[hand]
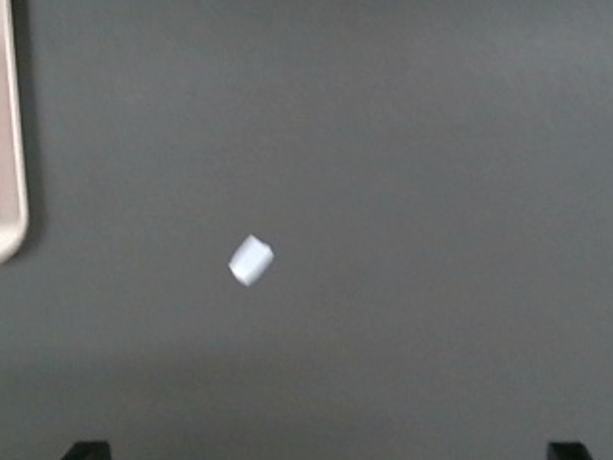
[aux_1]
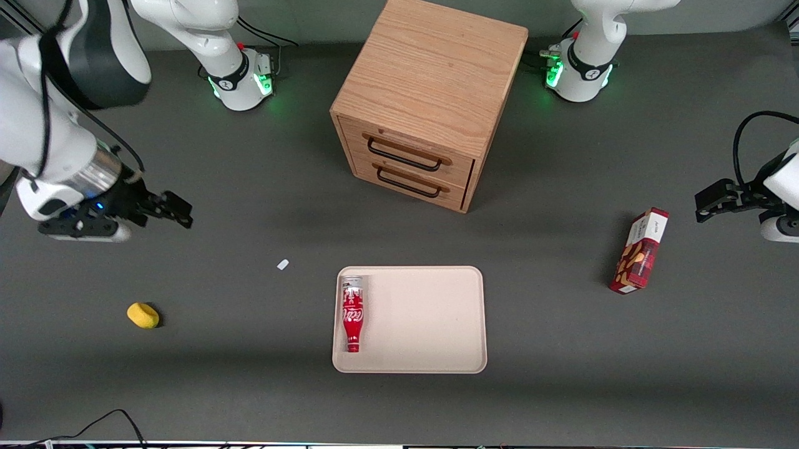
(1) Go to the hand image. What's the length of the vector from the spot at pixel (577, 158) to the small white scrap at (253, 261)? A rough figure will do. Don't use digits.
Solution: Two hundred thirty-nine millimetres
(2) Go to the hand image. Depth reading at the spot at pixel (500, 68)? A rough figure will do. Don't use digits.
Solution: Five hundred millimetres
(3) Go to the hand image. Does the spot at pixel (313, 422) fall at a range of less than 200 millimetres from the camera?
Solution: No
